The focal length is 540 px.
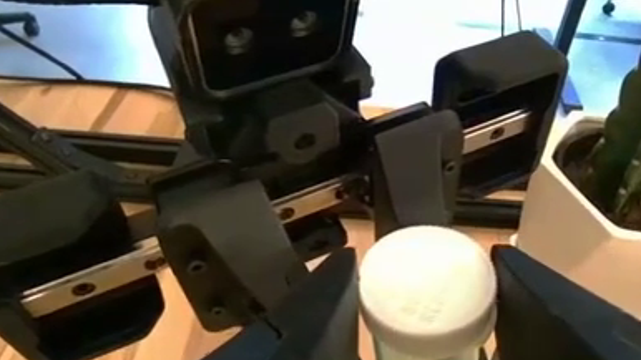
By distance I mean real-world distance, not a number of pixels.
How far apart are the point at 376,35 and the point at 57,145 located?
7.084ft

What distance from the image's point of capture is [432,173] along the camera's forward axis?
165 millimetres

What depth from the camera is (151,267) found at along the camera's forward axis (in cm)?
16.3

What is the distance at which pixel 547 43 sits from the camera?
18.8cm

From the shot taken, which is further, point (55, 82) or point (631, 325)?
point (55, 82)

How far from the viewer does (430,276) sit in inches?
3.83

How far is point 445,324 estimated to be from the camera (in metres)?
0.090

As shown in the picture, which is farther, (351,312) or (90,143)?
(90,143)

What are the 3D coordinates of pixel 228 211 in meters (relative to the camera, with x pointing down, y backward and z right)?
(0.009, -0.149, -0.024)

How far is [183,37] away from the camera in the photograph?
0.138 meters

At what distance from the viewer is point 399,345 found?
9.2 centimetres

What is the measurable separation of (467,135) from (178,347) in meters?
0.294

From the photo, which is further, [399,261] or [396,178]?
[396,178]

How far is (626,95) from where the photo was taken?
0.299 meters

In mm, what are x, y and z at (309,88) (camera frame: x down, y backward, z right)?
(-28, -168, -3)

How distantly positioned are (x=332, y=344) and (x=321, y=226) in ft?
0.345

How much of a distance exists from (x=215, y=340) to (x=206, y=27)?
31.0 cm
